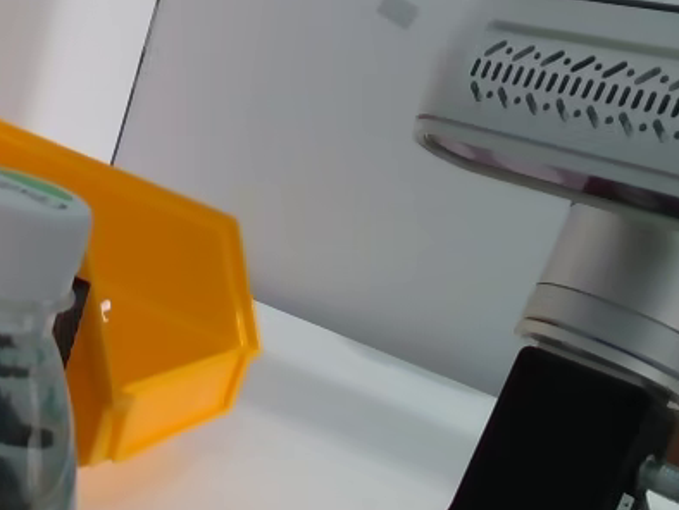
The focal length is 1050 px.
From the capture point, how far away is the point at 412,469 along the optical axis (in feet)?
2.055

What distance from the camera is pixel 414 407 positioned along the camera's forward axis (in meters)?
0.742

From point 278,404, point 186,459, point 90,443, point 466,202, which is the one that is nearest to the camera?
point 90,443

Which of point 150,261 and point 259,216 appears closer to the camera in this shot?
point 150,261

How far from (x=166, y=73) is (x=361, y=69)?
17.0 centimetres

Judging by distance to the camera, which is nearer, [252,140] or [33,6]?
[33,6]

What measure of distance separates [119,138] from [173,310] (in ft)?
1.318

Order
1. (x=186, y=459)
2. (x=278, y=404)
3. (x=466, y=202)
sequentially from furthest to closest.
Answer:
1. (x=466, y=202)
2. (x=278, y=404)
3. (x=186, y=459)

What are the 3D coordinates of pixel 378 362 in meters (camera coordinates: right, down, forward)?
(0.030, 0.085, 0.824)

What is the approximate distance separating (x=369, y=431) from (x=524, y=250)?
260 mm

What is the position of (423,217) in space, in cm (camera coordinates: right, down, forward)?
(6.9, -3.1, 86.9)

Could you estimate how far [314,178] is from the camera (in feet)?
2.899

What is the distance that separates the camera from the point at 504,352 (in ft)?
2.868

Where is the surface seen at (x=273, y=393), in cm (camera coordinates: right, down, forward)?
(-4.3, 9.0, 67.4)

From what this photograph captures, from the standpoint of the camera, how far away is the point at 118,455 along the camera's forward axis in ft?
1.431

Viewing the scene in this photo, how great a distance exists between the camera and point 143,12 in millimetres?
878

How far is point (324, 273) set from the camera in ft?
2.929

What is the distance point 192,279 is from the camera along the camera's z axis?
546mm

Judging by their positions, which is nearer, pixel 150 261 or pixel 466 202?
pixel 150 261

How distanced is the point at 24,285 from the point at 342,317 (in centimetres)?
71.4

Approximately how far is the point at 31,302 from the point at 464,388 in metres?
0.674

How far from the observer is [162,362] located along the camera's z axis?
1.778 feet
